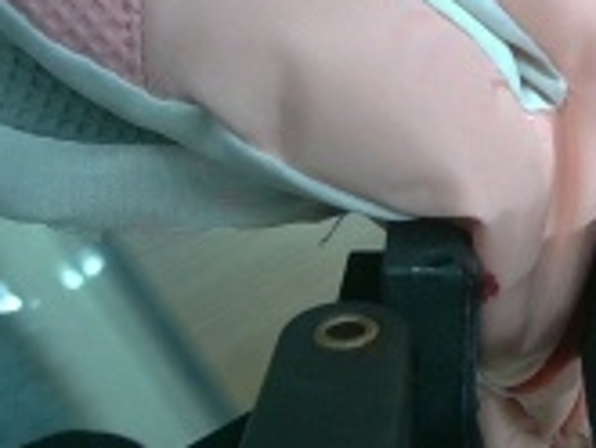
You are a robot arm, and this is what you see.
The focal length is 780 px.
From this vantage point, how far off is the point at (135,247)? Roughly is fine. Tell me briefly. Somewhere near 30 cm.
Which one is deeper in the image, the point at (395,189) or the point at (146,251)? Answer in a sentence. It's the point at (146,251).
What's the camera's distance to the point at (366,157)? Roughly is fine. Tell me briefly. Roughly 8 cm from the viewpoint.
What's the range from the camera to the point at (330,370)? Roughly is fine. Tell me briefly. Approximately 7 cm.
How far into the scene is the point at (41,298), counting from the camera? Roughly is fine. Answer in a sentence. I'd estimate 28 cm.
